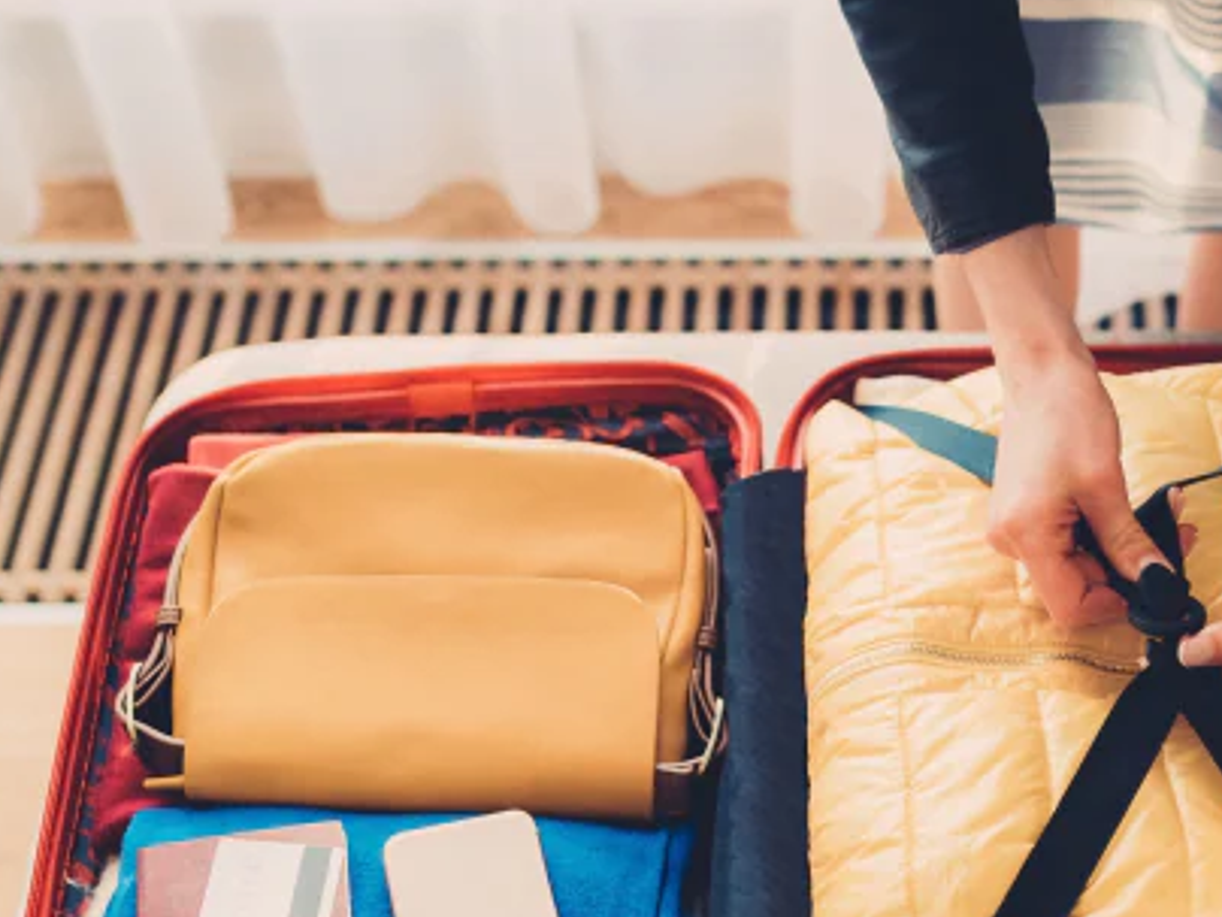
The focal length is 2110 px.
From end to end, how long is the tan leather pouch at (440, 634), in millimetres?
From one end to the other, the tan leather pouch at (440, 634) is roughly 254 millimetres.
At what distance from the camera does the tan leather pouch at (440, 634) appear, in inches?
Looking through the camera, the tan leather pouch at (440, 634) is about 38.4 inches away.
